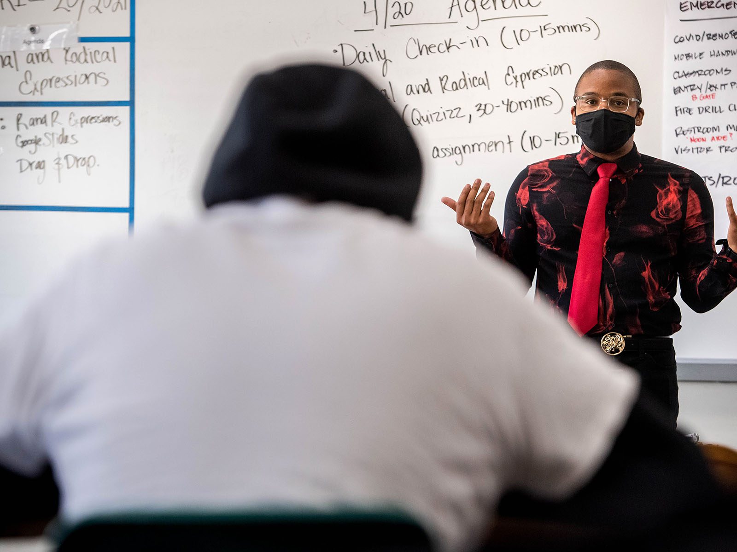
Looking through the camera, the black knit beanie near (317,144) is about 1.38 m away.
The real-world width of the black knit beanie near (317,144) is close to 0.16 m.
In this image, the depth of the teacher near (617,232) is roughly 2.42 m.
